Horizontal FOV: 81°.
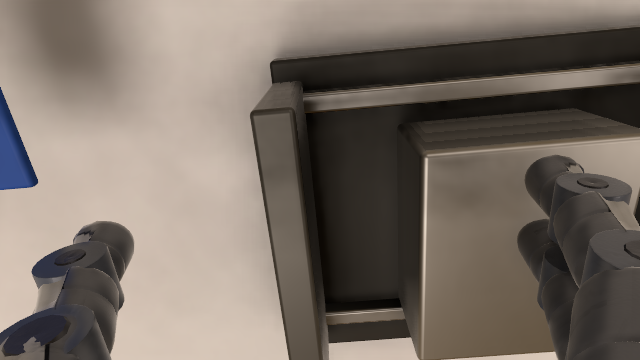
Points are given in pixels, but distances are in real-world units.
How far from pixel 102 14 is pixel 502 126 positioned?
199 millimetres

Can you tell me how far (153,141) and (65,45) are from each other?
6.3cm

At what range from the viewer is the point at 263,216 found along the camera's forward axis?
0.23 meters

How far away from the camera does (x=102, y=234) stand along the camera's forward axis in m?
0.12

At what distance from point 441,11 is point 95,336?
192mm

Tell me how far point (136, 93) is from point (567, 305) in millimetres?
208

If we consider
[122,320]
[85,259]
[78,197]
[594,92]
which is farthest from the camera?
[122,320]

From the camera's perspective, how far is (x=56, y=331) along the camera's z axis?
74mm

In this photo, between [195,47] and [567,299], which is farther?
[195,47]

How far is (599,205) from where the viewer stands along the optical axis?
84mm

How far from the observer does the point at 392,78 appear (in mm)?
181

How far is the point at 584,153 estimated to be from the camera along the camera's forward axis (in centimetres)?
14.3

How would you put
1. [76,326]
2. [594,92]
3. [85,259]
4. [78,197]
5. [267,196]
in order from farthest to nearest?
[78,197], [594,92], [267,196], [85,259], [76,326]

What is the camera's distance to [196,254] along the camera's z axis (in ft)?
0.78

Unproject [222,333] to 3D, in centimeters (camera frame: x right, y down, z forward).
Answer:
(-6.9, 10.9, 26.4)

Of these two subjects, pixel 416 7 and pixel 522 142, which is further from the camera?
pixel 416 7

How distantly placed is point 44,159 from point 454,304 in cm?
23.4

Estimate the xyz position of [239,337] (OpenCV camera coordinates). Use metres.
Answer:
(-0.057, 0.112, 0.265)

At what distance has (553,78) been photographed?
0.17 metres

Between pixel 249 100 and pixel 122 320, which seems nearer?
pixel 249 100

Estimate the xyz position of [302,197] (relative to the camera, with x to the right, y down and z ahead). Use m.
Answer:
(-0.006, 0.006, 0.131)

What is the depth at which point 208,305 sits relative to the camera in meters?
0.25

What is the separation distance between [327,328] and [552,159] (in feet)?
0.55
